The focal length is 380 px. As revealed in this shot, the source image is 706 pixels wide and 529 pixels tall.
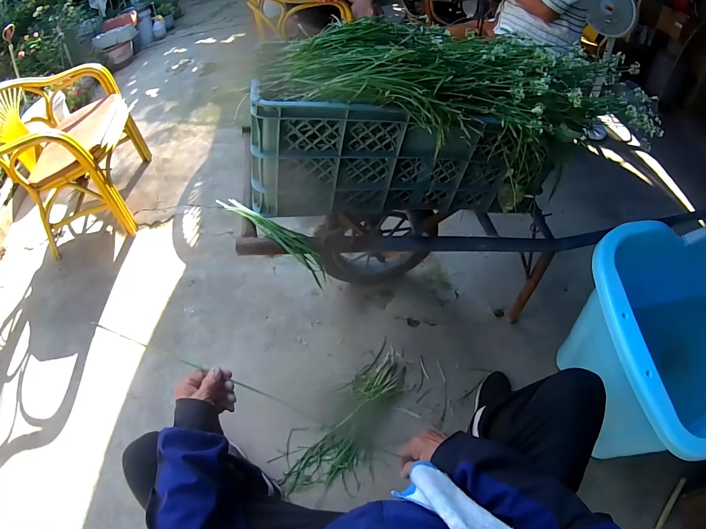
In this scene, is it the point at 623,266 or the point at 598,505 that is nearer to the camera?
the point at 598,505

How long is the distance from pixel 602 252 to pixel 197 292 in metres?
1.206

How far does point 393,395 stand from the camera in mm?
992

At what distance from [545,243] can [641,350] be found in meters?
0.361

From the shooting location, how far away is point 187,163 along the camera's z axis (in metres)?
1.678

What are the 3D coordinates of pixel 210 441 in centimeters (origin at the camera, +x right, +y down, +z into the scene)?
(-18.7, 22.5, 42.2)

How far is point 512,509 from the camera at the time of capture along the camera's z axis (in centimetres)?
37.3

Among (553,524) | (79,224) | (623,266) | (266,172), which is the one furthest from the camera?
(623,266)

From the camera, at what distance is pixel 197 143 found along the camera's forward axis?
1.783 metres

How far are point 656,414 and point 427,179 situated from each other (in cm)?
63.1

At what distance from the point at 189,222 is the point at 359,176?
1.021m

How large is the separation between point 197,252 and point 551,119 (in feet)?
4.085

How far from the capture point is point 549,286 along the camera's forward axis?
114.2cm

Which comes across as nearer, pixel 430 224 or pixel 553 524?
pixel 553 524

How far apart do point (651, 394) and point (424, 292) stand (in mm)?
807

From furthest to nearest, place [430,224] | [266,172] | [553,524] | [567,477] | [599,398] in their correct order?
[430,224] → [266,172] → [599,398] → [567,477] → [553,524]

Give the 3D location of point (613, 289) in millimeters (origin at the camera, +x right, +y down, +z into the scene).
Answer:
(497, 42, 591)

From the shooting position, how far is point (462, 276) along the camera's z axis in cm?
125.7

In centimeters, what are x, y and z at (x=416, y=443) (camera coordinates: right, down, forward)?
(9.6, 27.6, 52.9)

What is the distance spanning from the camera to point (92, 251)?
53.20 inches

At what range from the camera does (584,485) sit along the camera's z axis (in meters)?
0.743

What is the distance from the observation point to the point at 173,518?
337mm
